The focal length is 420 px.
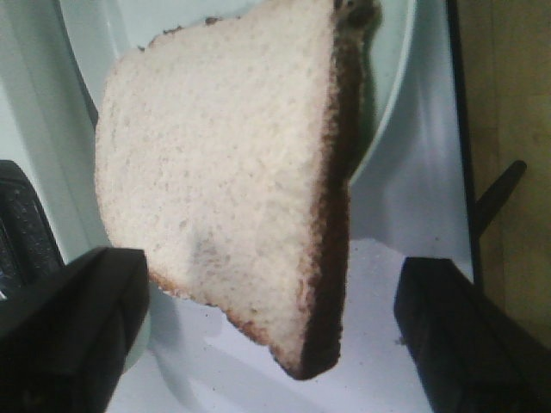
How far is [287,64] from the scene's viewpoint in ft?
0.399

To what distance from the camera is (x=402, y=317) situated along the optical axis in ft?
0.343

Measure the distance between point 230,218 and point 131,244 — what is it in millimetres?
65

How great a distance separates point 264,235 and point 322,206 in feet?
0.075

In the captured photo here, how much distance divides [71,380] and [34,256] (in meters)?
0.256

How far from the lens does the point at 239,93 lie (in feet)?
0.446

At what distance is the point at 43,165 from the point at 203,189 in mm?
121

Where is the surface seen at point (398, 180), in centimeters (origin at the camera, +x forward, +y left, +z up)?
(14.2, -4.1, 0.2)

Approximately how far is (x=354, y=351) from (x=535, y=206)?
2.773 feet

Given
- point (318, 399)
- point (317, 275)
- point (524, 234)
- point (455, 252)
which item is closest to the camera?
point (317, 275)

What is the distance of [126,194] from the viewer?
0.600 ft

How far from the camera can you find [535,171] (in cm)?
84.8

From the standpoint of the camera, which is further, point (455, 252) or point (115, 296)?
point (455, 252)

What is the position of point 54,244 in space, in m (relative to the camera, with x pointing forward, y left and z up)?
(0.231, 0.120, -0.031)

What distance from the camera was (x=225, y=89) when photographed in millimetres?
141

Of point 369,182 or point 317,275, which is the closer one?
point 317,275

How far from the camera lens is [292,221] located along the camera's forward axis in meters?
0.120

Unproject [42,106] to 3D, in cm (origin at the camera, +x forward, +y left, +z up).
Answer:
(22.1, 12.1, 4.2)

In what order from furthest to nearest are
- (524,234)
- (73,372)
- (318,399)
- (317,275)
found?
(524,234) > (318,399) > (317,275) > (73,372)

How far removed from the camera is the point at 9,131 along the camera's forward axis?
217 millimetres

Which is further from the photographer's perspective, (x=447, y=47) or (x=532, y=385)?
(x=447, y=47)

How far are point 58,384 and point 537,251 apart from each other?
101.7 centimetres

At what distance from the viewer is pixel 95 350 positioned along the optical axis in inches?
2.93
